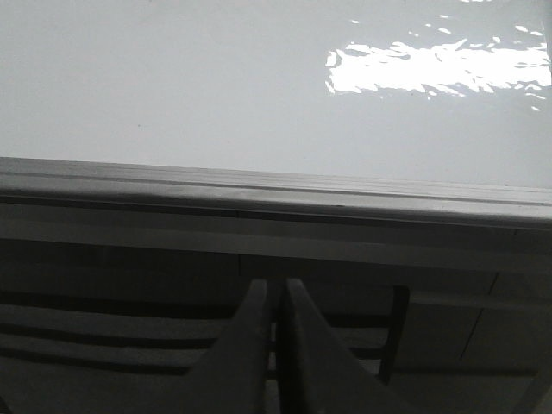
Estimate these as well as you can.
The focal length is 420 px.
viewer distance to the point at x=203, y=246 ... 273 millimeters.
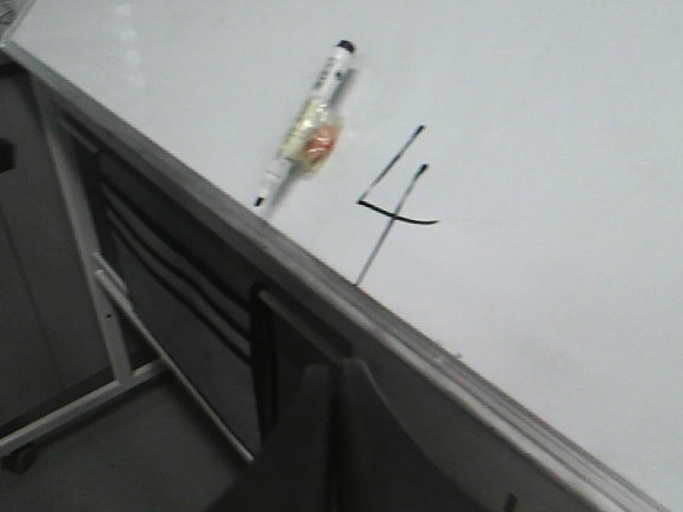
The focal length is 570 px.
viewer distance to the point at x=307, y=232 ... 393 millimeters.
